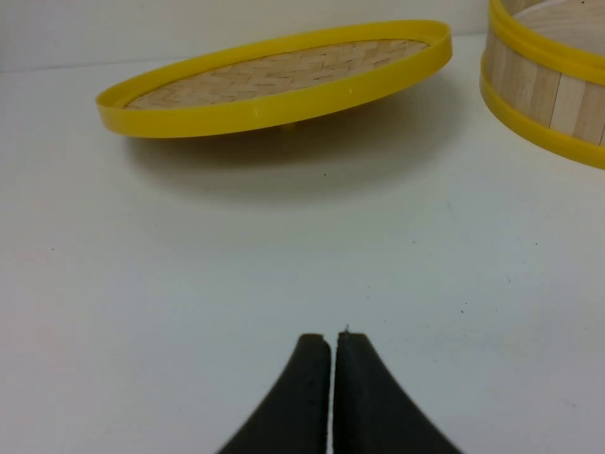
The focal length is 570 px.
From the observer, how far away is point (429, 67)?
0.309m

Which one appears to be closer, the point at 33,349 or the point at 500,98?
the point at 33,349

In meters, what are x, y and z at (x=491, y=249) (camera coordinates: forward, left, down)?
(0.295, -0.099, 0.012)

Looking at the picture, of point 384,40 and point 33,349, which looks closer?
point 33,349

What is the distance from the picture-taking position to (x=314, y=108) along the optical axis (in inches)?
11.10

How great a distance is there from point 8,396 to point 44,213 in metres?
0.129

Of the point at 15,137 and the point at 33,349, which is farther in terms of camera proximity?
the point at 15,137

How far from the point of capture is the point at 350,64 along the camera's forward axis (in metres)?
0.433

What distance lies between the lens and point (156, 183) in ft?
1.169

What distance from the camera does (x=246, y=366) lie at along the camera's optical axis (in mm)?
247

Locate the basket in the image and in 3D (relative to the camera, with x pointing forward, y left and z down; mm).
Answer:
[589,120], at (336, -171, -63)

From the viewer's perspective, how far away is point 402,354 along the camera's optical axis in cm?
24.6

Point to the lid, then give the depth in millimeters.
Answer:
(275, 82), 442 millimeters

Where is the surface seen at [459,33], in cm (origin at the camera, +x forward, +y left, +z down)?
(50.8, -14.0, -17.3)

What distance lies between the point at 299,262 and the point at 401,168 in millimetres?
105

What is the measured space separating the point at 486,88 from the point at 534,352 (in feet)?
0.755

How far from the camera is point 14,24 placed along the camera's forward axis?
503 millimetres

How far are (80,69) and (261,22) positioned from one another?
6.32 inches

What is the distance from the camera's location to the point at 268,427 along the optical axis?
80mm
